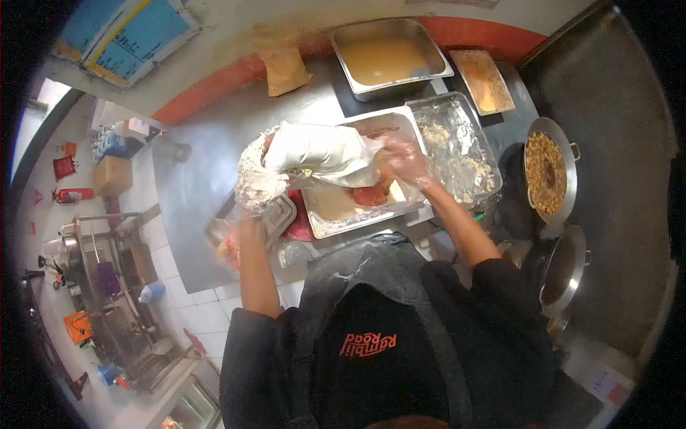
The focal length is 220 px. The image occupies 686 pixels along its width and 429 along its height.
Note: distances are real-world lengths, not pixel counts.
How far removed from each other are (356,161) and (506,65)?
4.046ft

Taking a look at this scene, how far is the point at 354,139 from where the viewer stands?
1.221 ft

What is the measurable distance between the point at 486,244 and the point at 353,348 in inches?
12.54

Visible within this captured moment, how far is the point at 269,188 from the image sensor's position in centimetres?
32.2

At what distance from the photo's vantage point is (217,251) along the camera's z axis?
1.981 ft

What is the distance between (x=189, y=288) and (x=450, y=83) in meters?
1.377

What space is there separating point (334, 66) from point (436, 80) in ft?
1.204

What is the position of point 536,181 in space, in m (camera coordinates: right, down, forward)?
(0.812, -0.119, 0.691)

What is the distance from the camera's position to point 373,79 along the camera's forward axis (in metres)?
0.625

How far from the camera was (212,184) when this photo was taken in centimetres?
65.6

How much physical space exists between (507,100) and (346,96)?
80.1cm

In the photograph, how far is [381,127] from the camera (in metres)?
0.621

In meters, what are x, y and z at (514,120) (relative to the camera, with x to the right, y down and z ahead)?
(0.915, -0.490, 0.886)

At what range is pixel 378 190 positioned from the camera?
60.7cm

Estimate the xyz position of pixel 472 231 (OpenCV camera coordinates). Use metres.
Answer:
(0.231, 0.042, 0.364)

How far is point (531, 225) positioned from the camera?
866mm

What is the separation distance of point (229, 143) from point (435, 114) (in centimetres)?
72.2

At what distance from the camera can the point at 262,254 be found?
0.372 m
